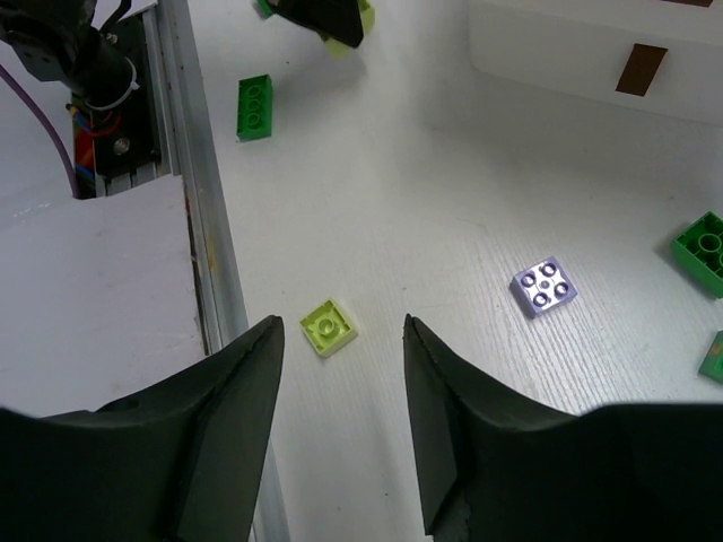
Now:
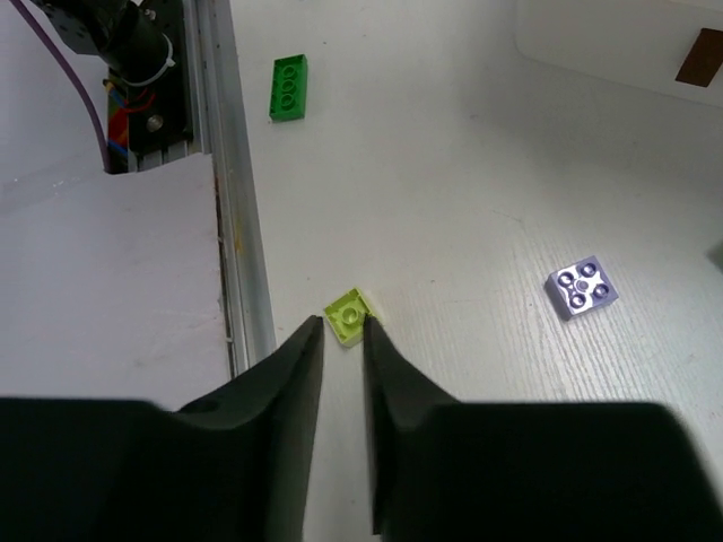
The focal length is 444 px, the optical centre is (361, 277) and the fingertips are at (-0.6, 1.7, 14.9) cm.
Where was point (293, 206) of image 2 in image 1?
[264, 222]
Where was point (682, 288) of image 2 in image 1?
[635, 282]
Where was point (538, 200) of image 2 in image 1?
[499, 206]
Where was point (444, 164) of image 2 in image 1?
[409, 175]
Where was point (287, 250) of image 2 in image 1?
[261, 265]
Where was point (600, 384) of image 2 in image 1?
[566, 377]
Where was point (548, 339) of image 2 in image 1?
[516, 337]
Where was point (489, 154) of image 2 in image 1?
[451, 164]
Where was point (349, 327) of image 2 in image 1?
[326, 338]
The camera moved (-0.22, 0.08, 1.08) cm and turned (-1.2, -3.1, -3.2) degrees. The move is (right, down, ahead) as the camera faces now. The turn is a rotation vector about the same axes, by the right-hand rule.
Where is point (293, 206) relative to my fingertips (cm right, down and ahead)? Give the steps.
Same point in image 1: (264, 222)
Lens distortion: small
Corrected for the turn = (264, 222) rotated by (1.2, 3.1, 3.2) degrees = (292, 209)
Parallax in y = 209 - 206 = 3 px, too small to triangulate
Estimated depth ~ 39.0 cm
Right of the camera = (x - centre x) * depth / focal length = (293 - 361) * 39.0 / 444 = -6.0 cm
Down from the camera = (y - centre y) * depth / focal length = (206 - 277) * 39.0 / 444 = -6.2 cm
Offset = (right, down, depth) - fingertips = (-6.0, -6.2, 39.0) - (-0.6, 1.7, 14.9) = (-5.4, -7.9, 24.1) cm
Between the fingers? no
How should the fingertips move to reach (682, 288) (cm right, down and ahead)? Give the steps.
Same point in image 1: (635, 282)
Lens distortion: small, but the point shifts too little to triangulate reliably
Estimated depth ~ 29.0 cm
Right of the camera ~ 21.3 cm
Down from the camera ~ 0.7 cm
Offset = (right, down, depth) - fingertips = (21.3, 0.7, 29.0) - (-0.6, 1.7, 14.9) = (21.9, -1.0, 14.1) cm
Between the fingers? no
